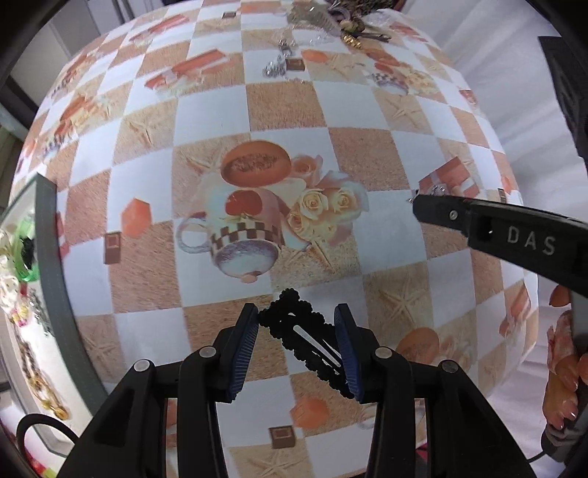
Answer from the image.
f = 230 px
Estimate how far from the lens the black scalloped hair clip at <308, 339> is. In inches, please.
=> 4.9 inches, roughly.
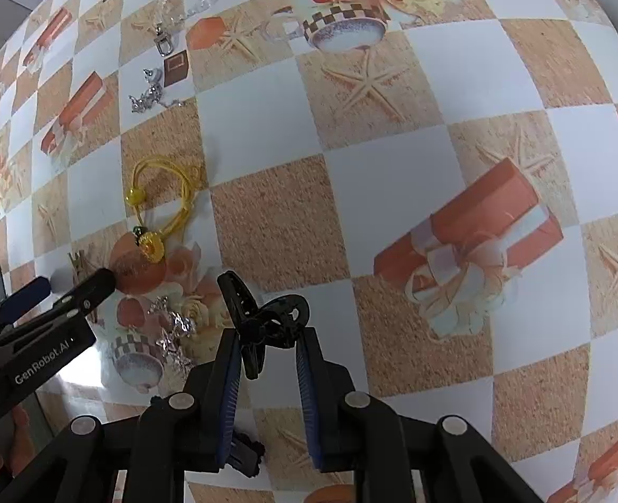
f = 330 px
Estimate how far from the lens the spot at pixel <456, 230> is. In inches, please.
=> 5.8 inches, roughly.
